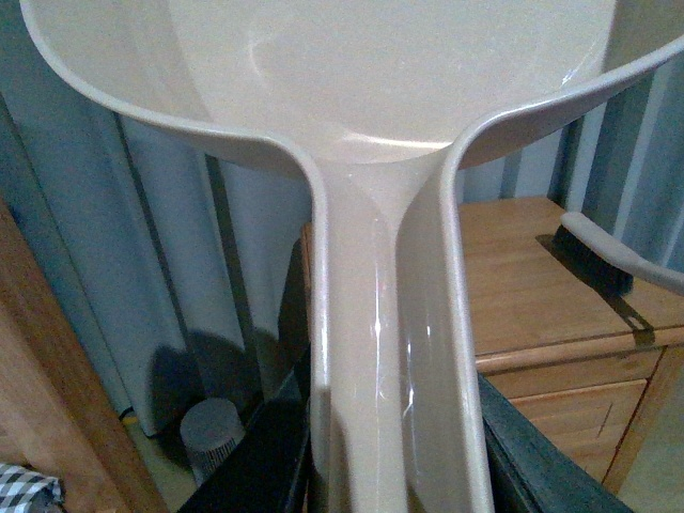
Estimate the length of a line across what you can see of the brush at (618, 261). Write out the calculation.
Physical size ≈ 6.3 cm
Endpoints: (604, 287), (627, 247)
Size in pixels = √((627 − 604)² + (287 − 247)²) = 46 px
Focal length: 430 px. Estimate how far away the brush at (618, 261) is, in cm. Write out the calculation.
Depth = focal length × physical size ÷ size in pixels = 430 × 6.3 ÷ 46 = 58.9 cm
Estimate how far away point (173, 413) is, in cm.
98.0
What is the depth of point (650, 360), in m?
0.540
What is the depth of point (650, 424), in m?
0.611
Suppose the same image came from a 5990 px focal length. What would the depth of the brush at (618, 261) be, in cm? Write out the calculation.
Depth = focal length × physical size ÷ size in pixels = 5990 × 6.3 ÷ 46 = 820.4 cm
